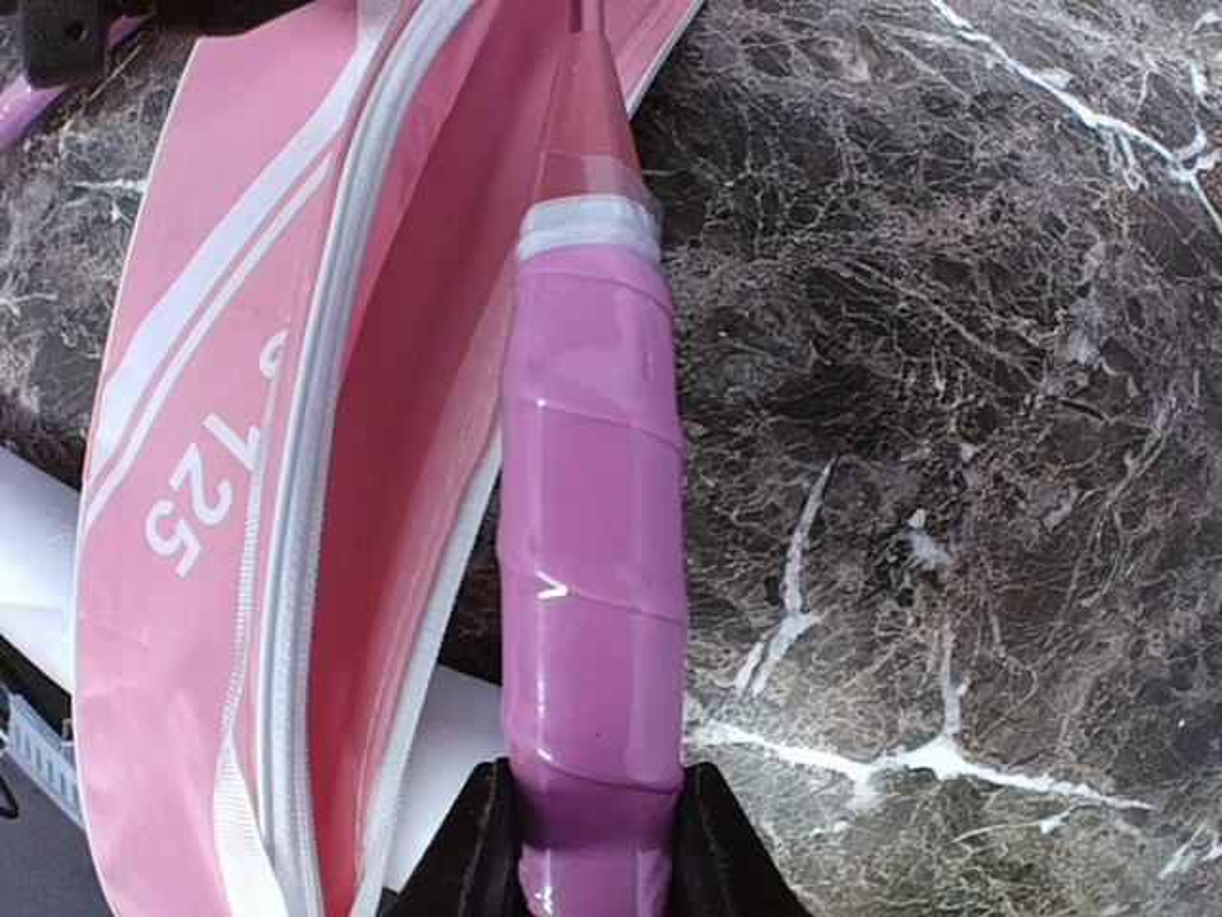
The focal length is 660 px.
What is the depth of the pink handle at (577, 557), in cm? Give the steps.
Physical span ≈ 2.1 cm
Edges: (501, 560), (680, 555)
Span in the image = √((680 − 501)² + (560 − 555)²) = 179 px
Distance = focal length × physical span ÷ span in the image = 660 × 2.1 ÷ 179 = 7.7 cm
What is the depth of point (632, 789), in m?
0.072
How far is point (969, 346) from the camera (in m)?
0.167
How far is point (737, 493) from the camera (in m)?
0.179
